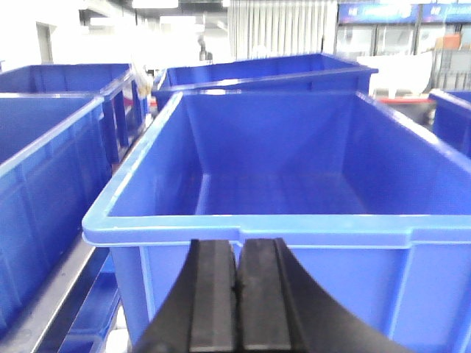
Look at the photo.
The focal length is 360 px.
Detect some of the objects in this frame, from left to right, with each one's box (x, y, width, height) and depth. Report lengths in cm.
blue plastic bin: [0, 94, 111, 243]; 47.5 cm
blue plastic bin: [0, 64, 146, 99]; 82.8 cm
blue plastic bin: [82, 91, 389, 262]; 56.4 cm
blue plastic bin: [152, 54, 226, 56]; 103.0 cm
blue plastic bin: [430, 90, 41, 67]; 64.3 cm

